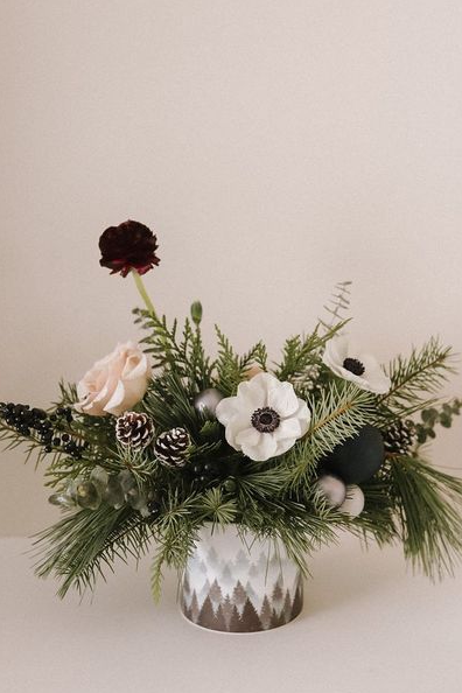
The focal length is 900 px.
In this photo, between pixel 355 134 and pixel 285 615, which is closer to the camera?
pixel 285 615

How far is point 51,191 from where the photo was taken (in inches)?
46.8

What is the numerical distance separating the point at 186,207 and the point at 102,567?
48 centimetres

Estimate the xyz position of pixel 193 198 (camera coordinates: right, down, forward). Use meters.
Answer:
(-0.05, -0.20, 1.21)

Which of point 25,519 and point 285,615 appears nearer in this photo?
point 285,615

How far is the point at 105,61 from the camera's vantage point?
118 cm

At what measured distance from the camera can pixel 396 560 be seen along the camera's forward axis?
3.71ft

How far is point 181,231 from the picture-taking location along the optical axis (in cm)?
121

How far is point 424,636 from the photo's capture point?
92 cm

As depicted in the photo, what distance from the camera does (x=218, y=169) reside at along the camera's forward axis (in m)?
1.21

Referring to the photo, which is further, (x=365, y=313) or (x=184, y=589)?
(x=365, y=313)

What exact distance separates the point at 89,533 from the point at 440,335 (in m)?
0.60

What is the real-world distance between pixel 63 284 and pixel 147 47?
0.33 meters

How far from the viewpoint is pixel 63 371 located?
121 centimetres

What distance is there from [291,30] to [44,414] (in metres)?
0.63

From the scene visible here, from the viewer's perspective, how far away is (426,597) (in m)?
1.01

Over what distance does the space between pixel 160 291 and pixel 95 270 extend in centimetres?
9

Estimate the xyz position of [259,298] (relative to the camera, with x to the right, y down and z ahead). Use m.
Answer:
(0.04, -0.07, 1.22)

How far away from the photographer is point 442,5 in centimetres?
120

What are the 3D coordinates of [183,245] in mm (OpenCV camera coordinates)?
(-64, -136, 1211)

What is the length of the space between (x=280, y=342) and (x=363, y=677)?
50 cm
